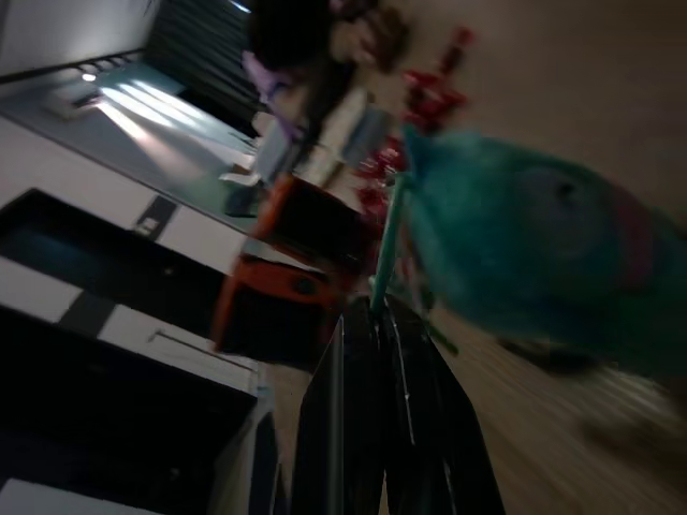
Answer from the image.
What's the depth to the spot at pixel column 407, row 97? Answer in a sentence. It's 40.9 centimeters away.
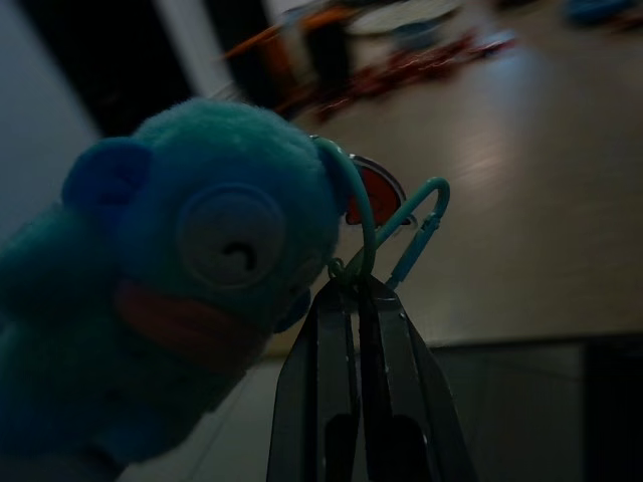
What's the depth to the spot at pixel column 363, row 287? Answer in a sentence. It's 10.3 centimeters away.
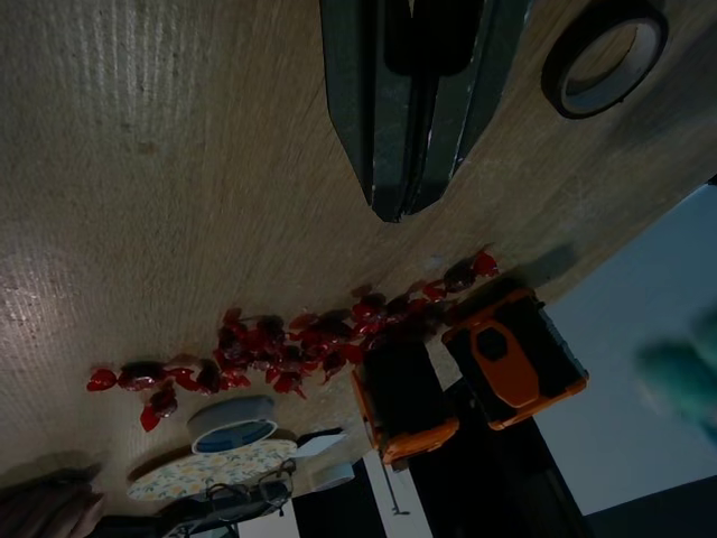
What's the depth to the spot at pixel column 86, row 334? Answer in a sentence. It's 23.4 centimeters away.
